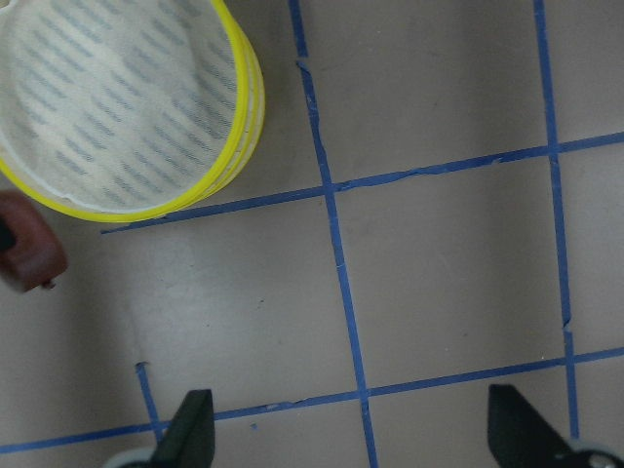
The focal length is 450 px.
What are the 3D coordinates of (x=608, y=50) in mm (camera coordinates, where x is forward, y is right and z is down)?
(450, 295, -184)

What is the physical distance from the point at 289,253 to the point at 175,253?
12.3 centimetres

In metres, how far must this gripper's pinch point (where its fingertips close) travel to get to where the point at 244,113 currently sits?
0.246

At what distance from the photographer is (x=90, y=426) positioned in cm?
53.4

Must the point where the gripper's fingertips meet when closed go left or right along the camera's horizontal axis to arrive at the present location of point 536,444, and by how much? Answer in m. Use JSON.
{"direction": "right", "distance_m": 0.044}

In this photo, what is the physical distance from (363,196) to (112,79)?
0.258 meters

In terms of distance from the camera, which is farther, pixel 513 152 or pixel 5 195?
pixel 513 152

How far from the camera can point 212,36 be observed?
367mm

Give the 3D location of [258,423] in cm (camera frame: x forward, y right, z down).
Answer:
(53.1, -6.5, 22.2)

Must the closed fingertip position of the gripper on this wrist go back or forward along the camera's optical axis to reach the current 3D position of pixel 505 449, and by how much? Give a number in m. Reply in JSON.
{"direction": "back", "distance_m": 0.028}

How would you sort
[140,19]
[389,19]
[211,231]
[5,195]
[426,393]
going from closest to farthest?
[5,195] < [140,19] < [389,19] < [211,231] < [426,393]

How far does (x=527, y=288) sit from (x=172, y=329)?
39.7cm

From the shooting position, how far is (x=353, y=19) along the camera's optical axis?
17.54 inches

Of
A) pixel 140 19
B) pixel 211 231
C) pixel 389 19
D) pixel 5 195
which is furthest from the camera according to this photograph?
pixel 211 231

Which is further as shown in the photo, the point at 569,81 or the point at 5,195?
the point at 569,81

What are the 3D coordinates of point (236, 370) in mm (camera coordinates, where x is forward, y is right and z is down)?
(518, -89, 155)

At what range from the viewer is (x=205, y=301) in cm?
50.3

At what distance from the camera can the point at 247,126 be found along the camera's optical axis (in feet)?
1.214

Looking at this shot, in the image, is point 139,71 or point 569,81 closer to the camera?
point 139,71

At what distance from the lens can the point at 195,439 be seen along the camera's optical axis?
0.411 ft

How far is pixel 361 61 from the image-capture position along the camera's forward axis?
45.3 centimetres

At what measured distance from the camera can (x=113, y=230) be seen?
488 millimetres

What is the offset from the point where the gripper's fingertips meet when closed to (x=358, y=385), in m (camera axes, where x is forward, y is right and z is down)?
(0.360, 0.039, 0.116)

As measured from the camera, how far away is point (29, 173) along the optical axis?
37.5 cm

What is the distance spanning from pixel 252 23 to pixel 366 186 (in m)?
0.198

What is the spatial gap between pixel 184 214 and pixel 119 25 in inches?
7.49

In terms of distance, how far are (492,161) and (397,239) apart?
0.127m
